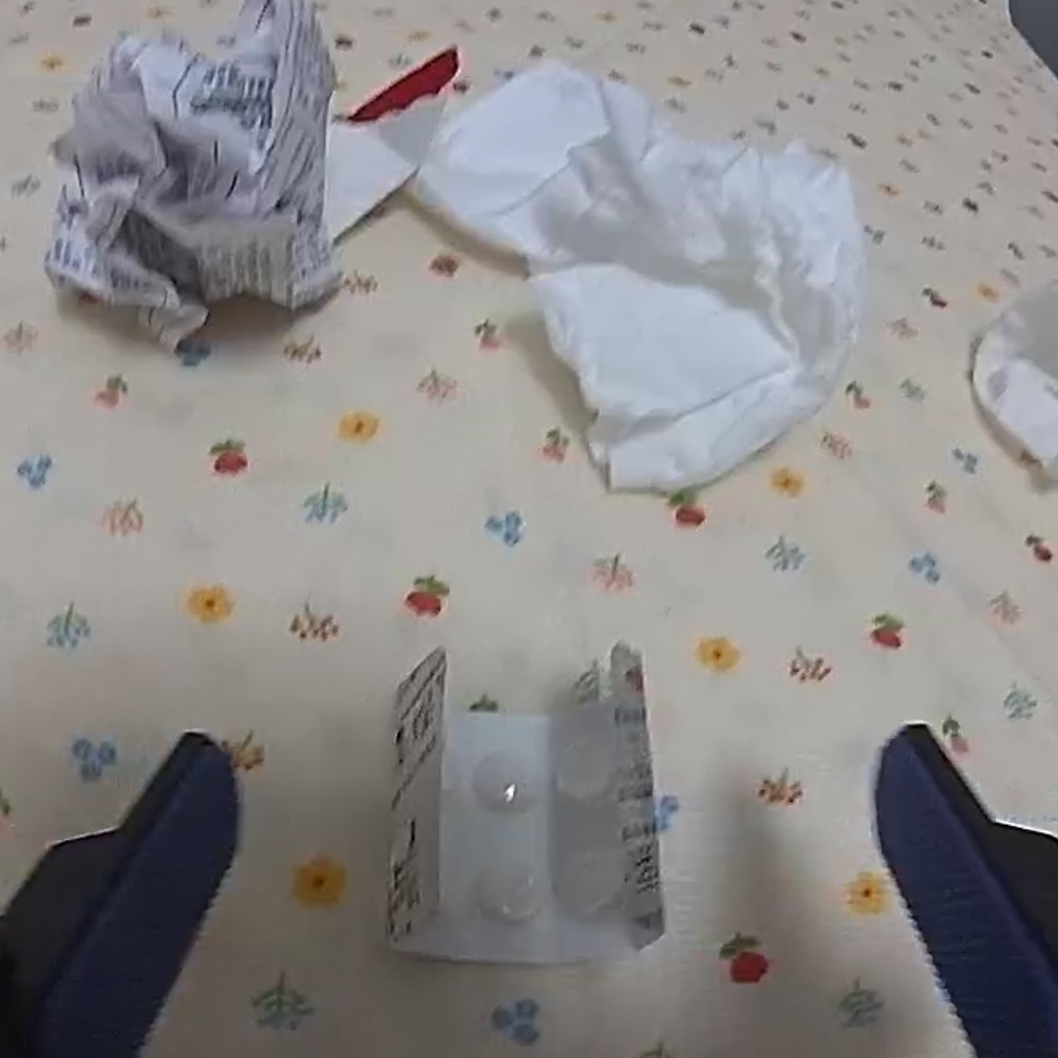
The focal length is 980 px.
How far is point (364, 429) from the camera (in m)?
0.19
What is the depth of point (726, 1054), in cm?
12.6
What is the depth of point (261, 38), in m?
0.17
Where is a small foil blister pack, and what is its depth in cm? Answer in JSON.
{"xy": [520, 818], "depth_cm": 12.9}
